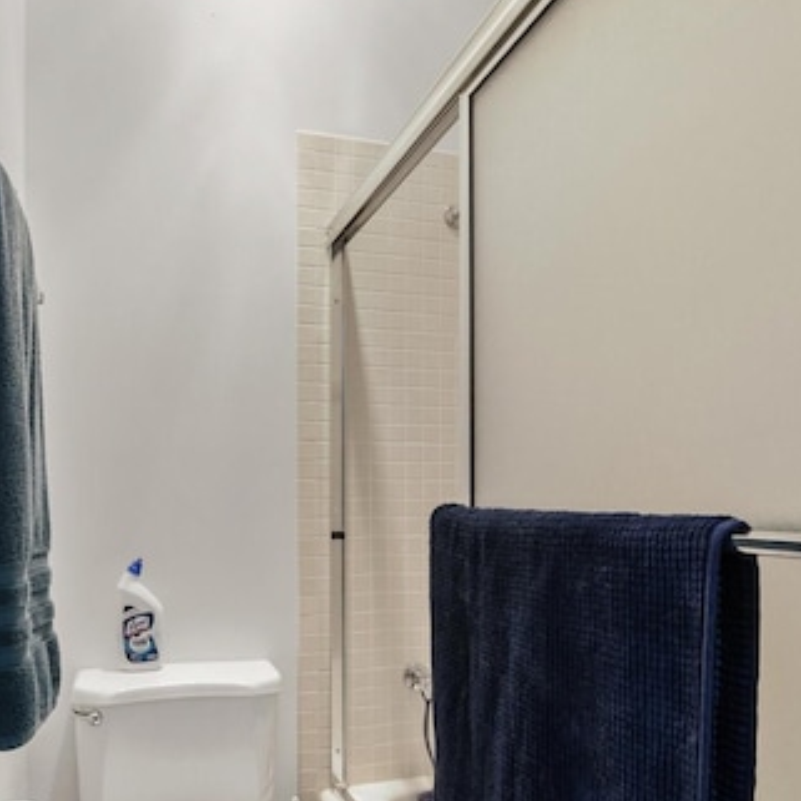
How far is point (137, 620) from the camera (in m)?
1.646
